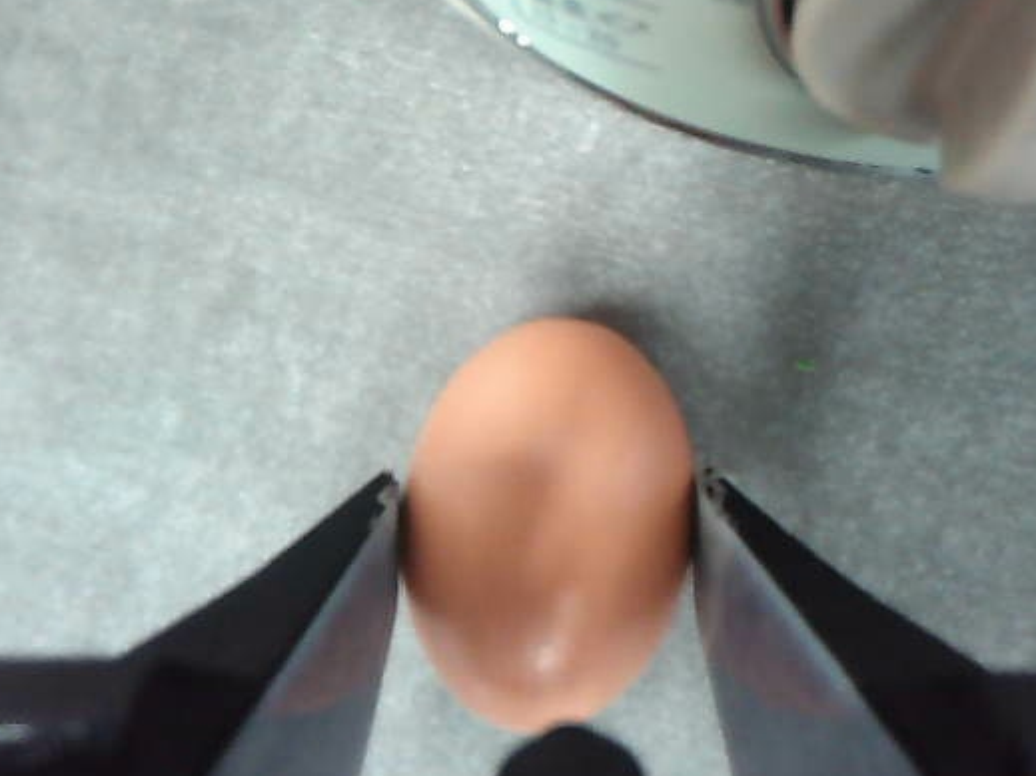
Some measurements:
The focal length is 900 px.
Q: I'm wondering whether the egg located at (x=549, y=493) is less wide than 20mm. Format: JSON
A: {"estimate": false}
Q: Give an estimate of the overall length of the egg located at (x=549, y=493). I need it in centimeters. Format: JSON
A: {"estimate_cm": 5}
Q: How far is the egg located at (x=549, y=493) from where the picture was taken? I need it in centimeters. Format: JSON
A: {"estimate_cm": 11}
